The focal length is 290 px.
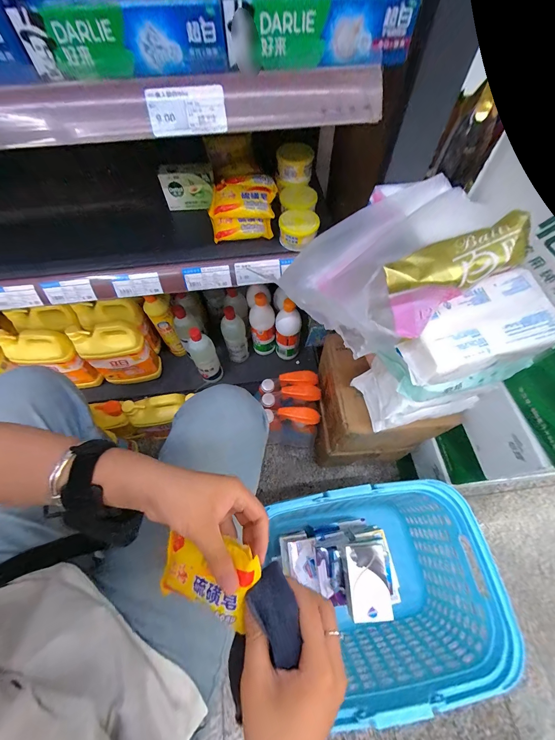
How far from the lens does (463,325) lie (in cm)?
33.0

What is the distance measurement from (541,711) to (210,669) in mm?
808

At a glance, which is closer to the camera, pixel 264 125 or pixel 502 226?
pixel 502 226

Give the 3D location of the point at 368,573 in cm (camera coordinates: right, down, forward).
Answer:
(14.4, 32.3, 45.2)

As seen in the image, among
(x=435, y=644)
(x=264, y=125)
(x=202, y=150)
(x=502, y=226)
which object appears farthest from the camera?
(x=435, y=644)

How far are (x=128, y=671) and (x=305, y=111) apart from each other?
635 millimetres

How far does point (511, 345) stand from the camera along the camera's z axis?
0.31 meters

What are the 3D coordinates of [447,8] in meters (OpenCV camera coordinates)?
(0.161, -0.342, 0.270)

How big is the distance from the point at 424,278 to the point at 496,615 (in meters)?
0.61

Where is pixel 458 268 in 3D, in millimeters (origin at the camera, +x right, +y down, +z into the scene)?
(166, -93, 261)

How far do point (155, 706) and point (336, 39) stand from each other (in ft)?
2.30

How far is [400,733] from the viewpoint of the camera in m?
0.60

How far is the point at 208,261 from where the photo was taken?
49.9 centimetres

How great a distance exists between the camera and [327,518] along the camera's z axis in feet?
2.52

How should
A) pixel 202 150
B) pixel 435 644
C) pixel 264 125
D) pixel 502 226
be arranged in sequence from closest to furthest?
1. pixel 502 226
2. pixel 264 125
3. pixel 202 150
4. pixel 435 644

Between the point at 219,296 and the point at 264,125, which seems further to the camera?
the point at 219,296

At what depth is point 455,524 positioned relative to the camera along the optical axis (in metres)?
0.57

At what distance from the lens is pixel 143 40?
265 mm

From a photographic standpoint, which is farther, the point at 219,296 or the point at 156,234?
the point at 219,296

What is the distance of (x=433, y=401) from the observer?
1.354ft

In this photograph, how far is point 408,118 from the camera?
13.81 inches

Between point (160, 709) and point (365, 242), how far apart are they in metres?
0.56

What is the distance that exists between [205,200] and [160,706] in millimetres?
725
